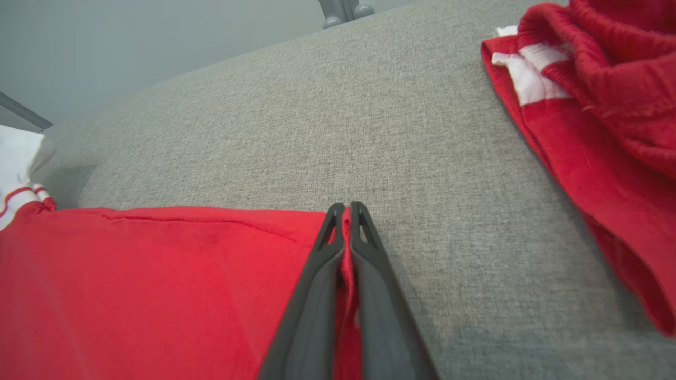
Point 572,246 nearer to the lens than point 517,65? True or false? true
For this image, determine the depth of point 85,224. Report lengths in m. ~0.174 m
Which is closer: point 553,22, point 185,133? point 553,22
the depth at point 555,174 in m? ~0.101 m
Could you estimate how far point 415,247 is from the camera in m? ~0.110 m
